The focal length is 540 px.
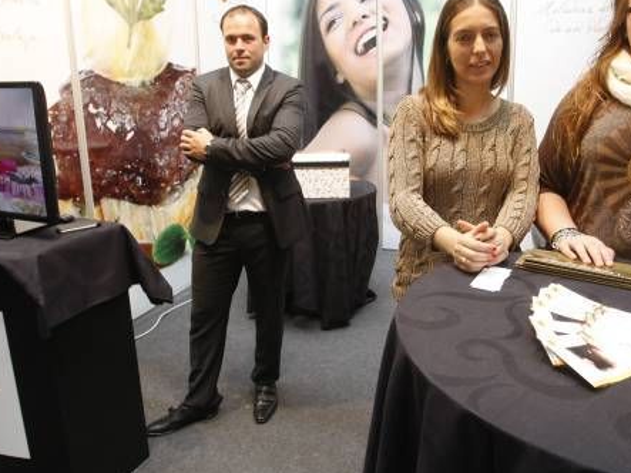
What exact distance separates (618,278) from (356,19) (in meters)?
3.68

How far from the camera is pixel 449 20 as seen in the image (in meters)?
1.43

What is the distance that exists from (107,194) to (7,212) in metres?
1.34

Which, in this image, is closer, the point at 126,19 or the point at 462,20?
the point at 462,20

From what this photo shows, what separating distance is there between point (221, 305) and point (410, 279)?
94cm

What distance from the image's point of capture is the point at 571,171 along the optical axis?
147 centimetres

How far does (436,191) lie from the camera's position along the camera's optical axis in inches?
60.9

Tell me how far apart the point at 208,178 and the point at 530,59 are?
2957 millimetres

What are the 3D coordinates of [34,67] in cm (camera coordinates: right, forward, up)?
(-133, 268, 82)

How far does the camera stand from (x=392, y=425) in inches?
40.7

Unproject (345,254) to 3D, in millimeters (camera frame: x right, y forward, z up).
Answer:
(185, 3119, -99)

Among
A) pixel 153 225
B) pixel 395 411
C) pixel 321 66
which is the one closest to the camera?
pixel 395 411

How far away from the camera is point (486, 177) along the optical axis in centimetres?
148

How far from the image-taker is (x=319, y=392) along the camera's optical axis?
2581 millimetres

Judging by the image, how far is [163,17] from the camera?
339 cm

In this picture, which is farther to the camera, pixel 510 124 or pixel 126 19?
pixel 126 19

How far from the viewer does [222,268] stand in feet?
7.23

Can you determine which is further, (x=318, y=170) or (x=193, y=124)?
(x=318, y=170)

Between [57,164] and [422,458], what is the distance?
2584mm

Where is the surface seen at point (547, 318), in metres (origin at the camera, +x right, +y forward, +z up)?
(0.46, 1.03, -0.16)

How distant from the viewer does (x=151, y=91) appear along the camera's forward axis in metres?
3.37

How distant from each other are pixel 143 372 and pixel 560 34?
3.59 metres

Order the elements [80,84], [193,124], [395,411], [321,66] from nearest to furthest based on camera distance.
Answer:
1. [395,411]
2. [193,124]
3. [80,84]
4. [321,66]
